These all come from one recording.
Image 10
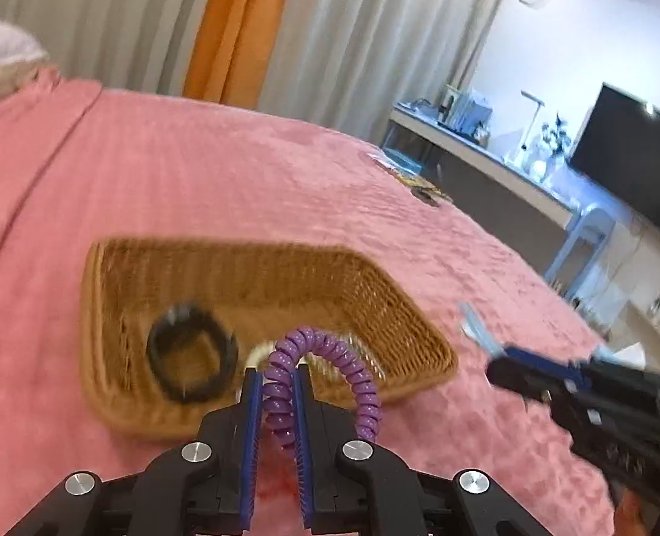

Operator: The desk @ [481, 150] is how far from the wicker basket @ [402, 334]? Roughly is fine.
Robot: Approx. 5 ft.
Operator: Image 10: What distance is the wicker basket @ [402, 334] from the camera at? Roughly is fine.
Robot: Approx. 1 ft.
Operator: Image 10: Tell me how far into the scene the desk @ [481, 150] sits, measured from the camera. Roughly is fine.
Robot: Approx. 5 ft.
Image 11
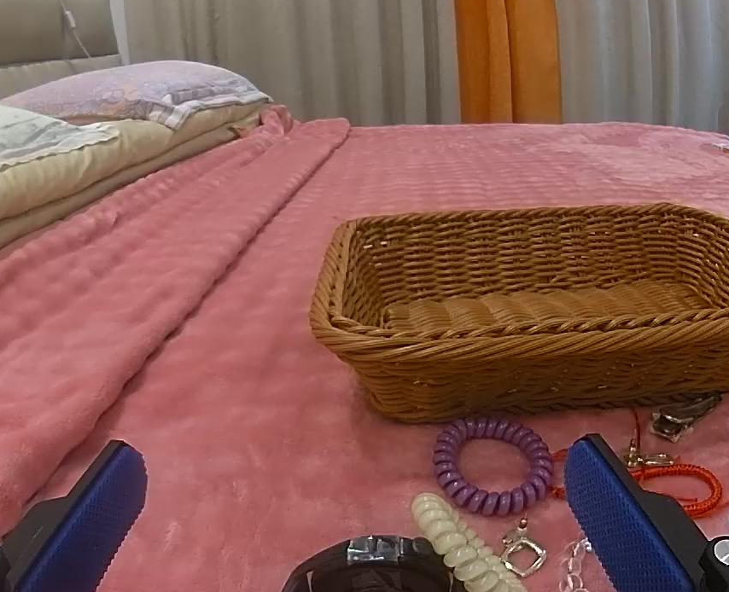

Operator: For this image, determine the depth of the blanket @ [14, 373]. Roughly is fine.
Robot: Approx. 1 ft.
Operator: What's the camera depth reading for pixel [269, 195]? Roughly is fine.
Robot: Approx. 2 ft.
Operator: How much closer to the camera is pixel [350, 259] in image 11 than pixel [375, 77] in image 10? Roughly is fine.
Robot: 6 ft.
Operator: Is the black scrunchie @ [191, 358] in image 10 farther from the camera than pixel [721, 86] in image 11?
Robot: No.
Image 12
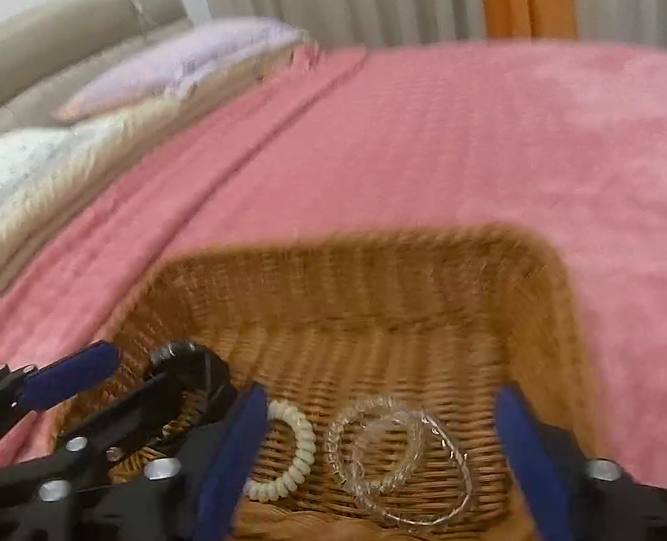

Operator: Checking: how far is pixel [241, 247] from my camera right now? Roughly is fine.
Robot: Approx. 1 ft.
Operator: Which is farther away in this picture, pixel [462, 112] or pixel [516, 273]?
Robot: Pixel [462, 112].
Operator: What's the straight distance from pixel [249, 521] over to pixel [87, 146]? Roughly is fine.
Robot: Approx. 2 ft.
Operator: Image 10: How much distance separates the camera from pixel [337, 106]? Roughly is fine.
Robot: Approx. 7 ft.
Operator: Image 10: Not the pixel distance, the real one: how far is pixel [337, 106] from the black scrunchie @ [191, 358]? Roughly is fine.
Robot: Approx. 7 ft.
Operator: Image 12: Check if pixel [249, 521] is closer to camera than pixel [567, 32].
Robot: Yes.
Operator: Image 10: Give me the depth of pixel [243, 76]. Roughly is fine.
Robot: Approx. 6 ft.
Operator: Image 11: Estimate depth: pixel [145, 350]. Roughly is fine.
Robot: Approx. 1 ft.
